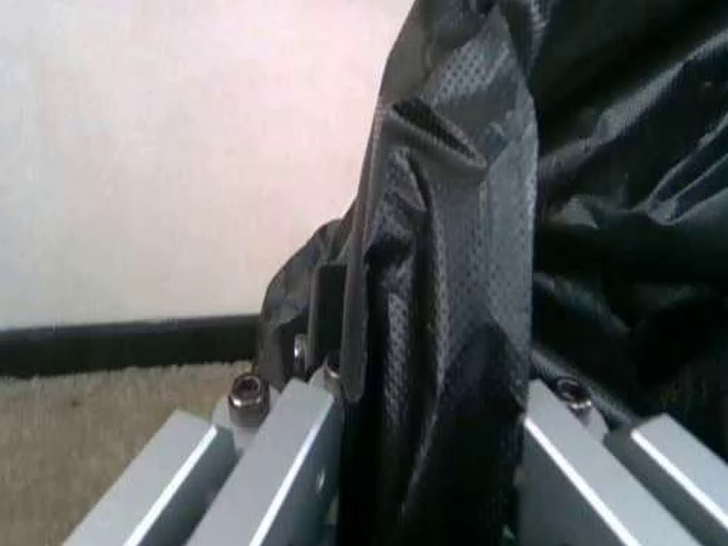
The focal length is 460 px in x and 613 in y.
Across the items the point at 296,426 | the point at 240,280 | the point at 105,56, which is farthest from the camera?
the point at 240,280

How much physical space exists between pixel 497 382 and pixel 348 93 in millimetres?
383

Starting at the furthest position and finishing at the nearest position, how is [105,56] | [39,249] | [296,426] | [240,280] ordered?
[240,280]
[39,249]
[105,56]
[296,426]

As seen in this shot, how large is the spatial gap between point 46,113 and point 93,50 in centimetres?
5.9

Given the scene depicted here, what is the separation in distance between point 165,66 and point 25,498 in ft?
1.041

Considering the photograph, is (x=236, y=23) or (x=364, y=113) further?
(x=364, y=113)

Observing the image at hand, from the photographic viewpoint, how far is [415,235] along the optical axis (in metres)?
0.080

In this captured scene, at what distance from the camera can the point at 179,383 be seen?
515 mm

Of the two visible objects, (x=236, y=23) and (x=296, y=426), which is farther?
(x=236, y=23)

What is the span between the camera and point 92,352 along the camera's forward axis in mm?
479

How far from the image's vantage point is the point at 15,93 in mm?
343

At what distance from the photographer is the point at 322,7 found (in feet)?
1.269

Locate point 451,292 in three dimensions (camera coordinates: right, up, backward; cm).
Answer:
(1.4, -0.2, -7.7)

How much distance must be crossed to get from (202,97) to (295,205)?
4.97 inches

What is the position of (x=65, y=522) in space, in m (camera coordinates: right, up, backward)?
(-0.268, -0.168, -0.401)

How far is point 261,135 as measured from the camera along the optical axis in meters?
0.427

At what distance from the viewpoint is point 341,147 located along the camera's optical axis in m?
0.461

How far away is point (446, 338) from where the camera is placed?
7.8 centimetres

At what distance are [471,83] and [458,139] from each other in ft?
0.034

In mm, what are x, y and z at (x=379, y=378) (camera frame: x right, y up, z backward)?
(3, -14, -86)

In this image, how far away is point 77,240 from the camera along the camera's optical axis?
0.421 m

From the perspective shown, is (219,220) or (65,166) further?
(219,220)
